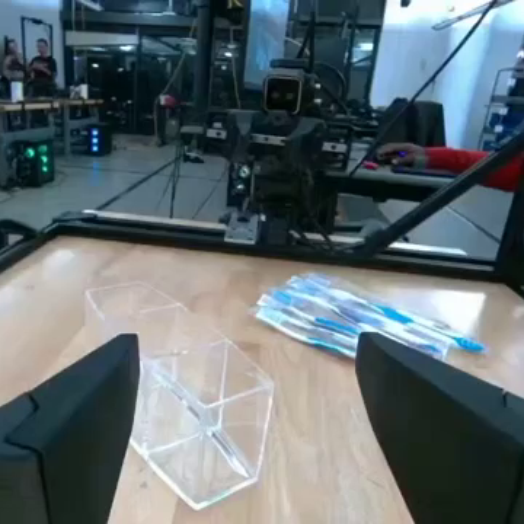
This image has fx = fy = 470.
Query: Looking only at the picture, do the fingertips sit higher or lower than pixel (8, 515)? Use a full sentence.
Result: In the picture, the fingertips appear higher than pixel (8, 515).
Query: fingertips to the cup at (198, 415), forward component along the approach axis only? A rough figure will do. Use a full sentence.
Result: Looking down the gripper's axis, the fingertips are behind the cup at (198, 415) by 0.21 m.
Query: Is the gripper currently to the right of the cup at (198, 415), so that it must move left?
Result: yes
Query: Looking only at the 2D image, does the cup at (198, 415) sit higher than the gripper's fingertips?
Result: No.
